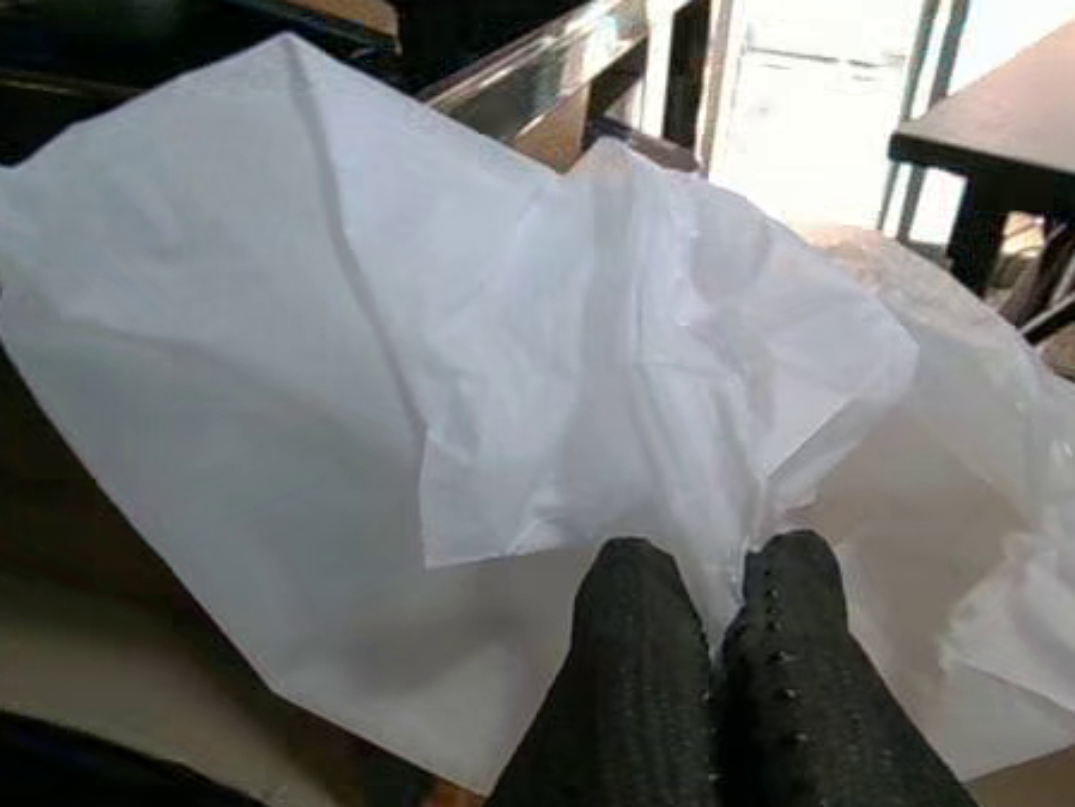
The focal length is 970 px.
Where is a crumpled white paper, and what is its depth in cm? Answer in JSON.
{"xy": [465, 374], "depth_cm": 10.5}
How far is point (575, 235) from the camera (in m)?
0.115
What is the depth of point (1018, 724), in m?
0.122
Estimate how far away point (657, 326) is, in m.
0.107
